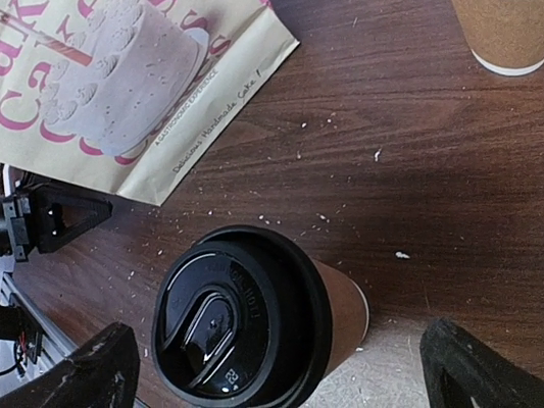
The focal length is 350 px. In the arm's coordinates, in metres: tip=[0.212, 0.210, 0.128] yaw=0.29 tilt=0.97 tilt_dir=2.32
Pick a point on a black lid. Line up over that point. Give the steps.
Black lid: at (243, 323)
Spot straight below the gripper: (319, 338)
Error right in the picture ≈ -0.025 m
Error up in the picture ≈ 0.005 m
Picture right, in the arm's axes = (cos(yaw), sin(yaw)) = (cos(0.29), sin(0.29)) = (0.958, 0.286)
Picture up, in the arm's axes = (-sin(yaw), cos(yaw)) = (-0.286, 0.958)
Move = error right × picture right + error up × picture up = -0.025 × (0.958, 0.286) + 0.005 × (-0.286, 0.958) = (-0.025, -0.002) m
New position = tip + move = (0.212, 0.210) + (-0.025, -0.002) = (0.187, 0.208) m
Distance to move = √((-0.025)² + (-0.002)²) = 0.025 m
Lined up already (within 0.02 m)? 0.025 ≥ 0.02, so no
